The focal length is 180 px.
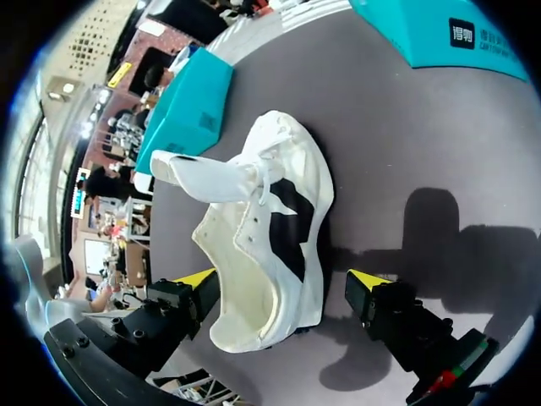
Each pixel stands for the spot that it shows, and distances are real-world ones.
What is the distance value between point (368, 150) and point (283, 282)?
171 mm

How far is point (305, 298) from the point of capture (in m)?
0.166

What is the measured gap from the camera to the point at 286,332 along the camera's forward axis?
14.3 cm

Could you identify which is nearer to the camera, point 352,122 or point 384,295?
point 384,295

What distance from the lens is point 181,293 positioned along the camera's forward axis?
62 millimetres

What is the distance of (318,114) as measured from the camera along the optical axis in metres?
0.231

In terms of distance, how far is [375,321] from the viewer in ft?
0.205

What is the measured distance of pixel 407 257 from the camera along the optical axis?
14.6 cm

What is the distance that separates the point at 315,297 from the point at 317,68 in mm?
353

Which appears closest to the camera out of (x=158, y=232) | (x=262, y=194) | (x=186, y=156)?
(x=186, y=156)

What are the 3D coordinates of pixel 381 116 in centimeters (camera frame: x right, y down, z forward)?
(12.4, -11.5, 17.7)

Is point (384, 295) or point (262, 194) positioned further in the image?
point (262, 194)

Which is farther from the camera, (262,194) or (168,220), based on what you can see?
(168,220)

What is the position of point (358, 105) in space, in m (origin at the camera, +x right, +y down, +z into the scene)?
(0.103, -0.139, 0.196)

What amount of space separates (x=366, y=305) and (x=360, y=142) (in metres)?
0.182

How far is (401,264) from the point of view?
0.148 m

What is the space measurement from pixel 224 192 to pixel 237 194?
1.1cm

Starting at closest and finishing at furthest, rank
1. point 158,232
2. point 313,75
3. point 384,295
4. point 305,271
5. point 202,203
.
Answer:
point 384,295
point 305,271
point 313,75
point 202,203
point 158,232

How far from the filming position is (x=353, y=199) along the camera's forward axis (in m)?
0.190

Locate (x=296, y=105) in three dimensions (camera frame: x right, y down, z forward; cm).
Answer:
(2.3, -16.8, 25.7)

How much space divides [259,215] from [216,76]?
0.462 metres

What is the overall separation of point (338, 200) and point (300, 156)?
68 millimetres

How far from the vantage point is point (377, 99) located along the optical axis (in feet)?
0.592
